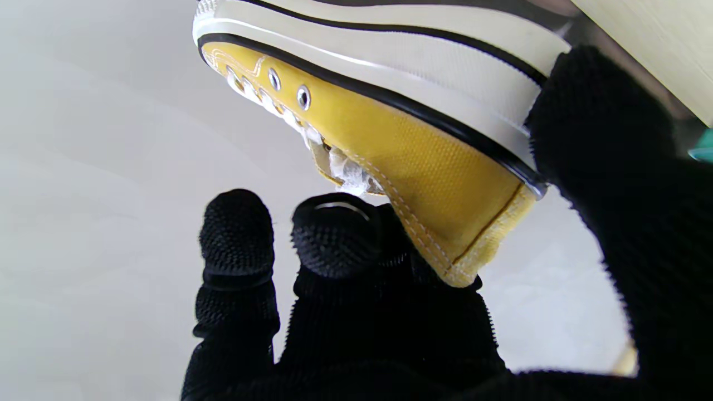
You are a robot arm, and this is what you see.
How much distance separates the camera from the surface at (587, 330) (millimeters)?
Roughly 645 millimeters.
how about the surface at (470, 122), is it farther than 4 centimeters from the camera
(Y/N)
Y.
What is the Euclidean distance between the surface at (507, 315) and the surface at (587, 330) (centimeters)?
Roughly 25.1 centimeters.
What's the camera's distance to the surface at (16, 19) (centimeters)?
Roughly 24.0 centimeters.
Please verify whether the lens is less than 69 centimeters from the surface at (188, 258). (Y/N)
Y.
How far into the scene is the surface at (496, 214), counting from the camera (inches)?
Roughly 3.4 inches.
